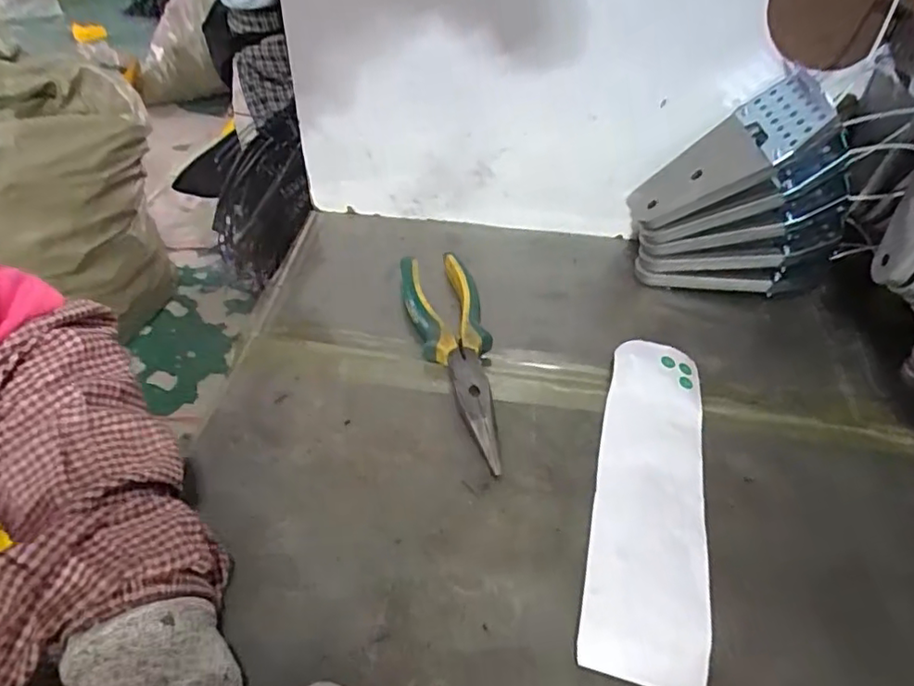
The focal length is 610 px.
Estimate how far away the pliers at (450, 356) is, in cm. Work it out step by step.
Edge pixels: (404, 257), (499, 476)
Actual span across the view ≈ 16.3 cm
Apparent span = √((499 − 404)² + (476 − 257)²) = 239 px
Depth = focal length × actual span / apparent span = 610 × 16.3 / 239 = 41.6 cm
